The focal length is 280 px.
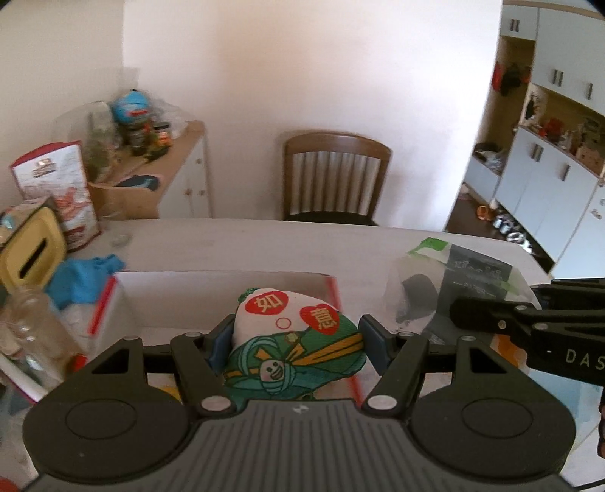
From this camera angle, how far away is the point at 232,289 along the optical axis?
330 mm

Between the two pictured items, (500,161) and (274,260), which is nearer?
(274,260)

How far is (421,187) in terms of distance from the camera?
1293 millimetres

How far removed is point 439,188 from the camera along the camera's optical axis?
4.275 ft

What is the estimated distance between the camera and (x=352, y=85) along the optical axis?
958 millimetres

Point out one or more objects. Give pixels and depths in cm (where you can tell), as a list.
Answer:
- cluttered sideboard [166, 158]: 75.6 cm
- blue cloth [82, 280]: 35.7 cm
- yellow tissue box [30, 254]
- white box [227, 295]: 33.5 cm
- wooden chair [336, 178]: 115.4 cm
- clear jar [27, 324]

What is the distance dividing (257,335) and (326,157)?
3.498 feet

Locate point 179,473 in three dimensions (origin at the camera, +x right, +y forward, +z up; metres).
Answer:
(-0.022, 0.036, -0.040)

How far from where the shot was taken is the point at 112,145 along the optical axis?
66.2 centimetres

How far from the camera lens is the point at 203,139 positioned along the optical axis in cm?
100.5

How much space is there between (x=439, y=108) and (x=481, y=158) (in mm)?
1894

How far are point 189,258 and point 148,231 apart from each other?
0.14 meters

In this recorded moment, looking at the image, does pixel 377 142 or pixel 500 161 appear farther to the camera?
pixel 500 161

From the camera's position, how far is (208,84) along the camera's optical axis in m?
0.90

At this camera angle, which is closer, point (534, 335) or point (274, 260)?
point (534, 335)

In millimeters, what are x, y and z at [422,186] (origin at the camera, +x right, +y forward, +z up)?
(606, 1289, 326)

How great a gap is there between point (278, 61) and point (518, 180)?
7.332ft

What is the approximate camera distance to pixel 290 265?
0.49m
